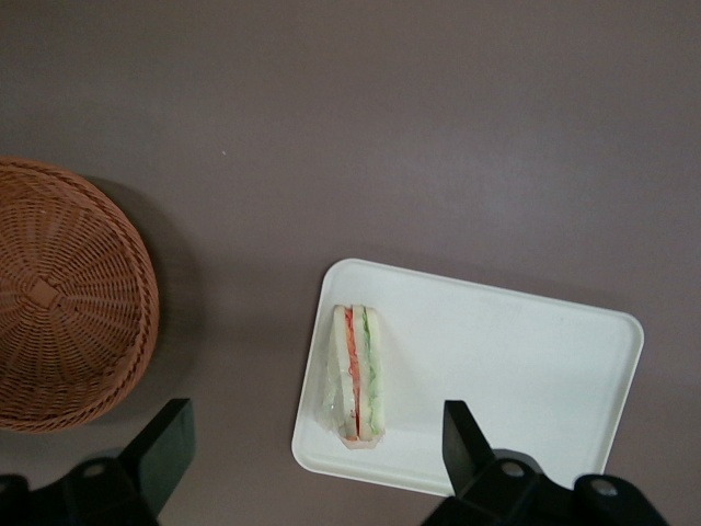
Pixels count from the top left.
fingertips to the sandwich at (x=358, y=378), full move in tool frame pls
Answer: right 1.9 cm / down 10.4 cm / forward 25.8 cm
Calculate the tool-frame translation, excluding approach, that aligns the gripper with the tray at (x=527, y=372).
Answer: right 22.0 cm / down 12.5 cm
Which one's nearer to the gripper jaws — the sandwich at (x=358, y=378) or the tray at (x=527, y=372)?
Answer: sandwich
